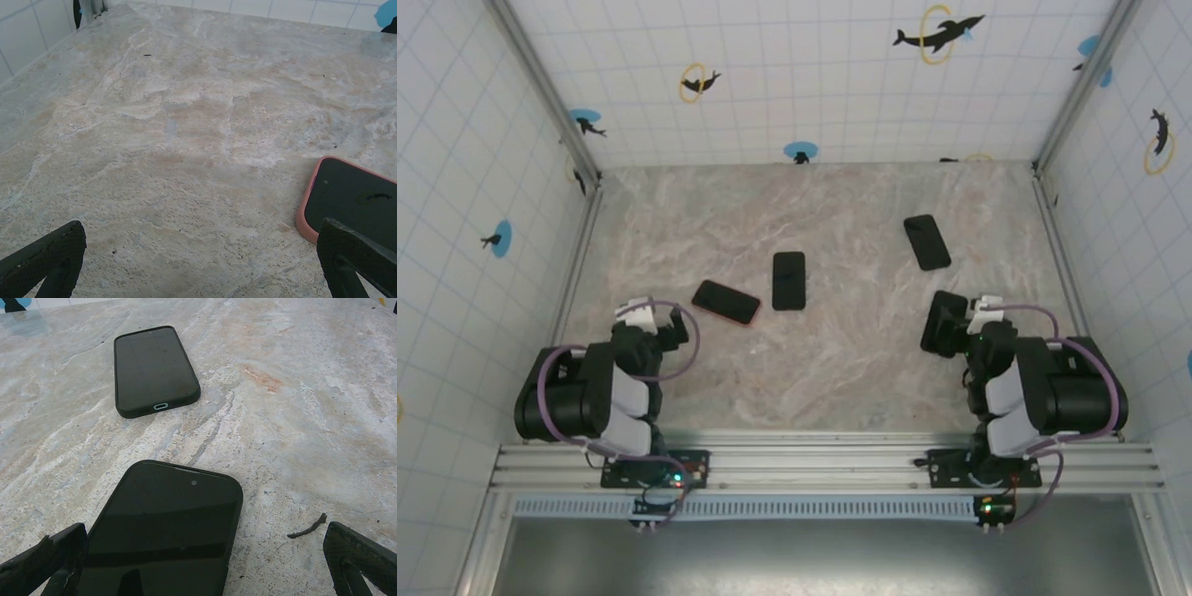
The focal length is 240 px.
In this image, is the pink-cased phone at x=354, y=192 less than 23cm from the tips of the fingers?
Yes
